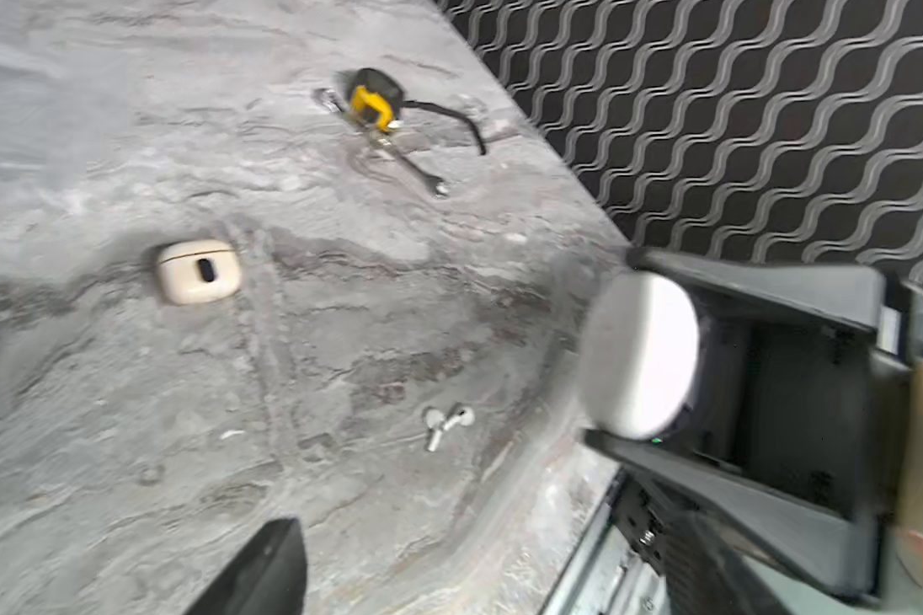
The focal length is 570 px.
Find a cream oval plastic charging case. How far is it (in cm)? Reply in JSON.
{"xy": [198, 269], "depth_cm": 41.6}
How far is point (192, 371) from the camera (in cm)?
39.8
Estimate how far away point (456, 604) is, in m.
0.409
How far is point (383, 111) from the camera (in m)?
0.635
